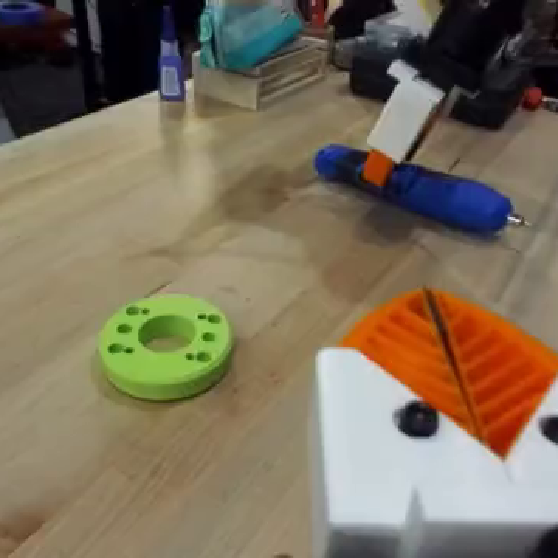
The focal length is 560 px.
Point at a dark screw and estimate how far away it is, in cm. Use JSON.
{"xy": [414, 416], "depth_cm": 10.9}
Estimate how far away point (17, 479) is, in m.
0.313
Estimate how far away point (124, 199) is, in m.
0.561
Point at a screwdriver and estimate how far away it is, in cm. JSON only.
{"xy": [459, 202], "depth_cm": 53.1}
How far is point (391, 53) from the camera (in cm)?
79.4
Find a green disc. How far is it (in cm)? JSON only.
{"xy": [166, 340], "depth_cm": 40.3}
